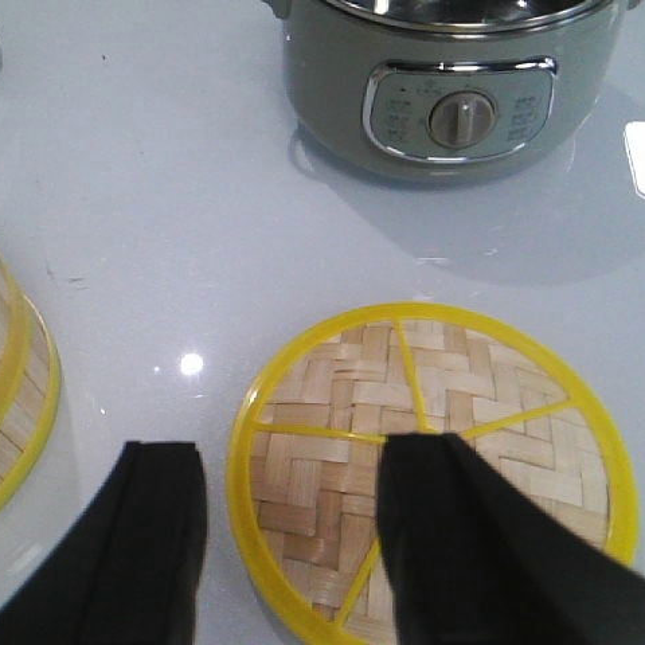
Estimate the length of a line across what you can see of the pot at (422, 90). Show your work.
Real size: about 21.9 cm
Edges: (288, 90), (598, 90)
Apparent size = 598 - 288 = 310 px
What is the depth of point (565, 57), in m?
0.413
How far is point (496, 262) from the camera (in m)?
0.469
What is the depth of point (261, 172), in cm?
53.4
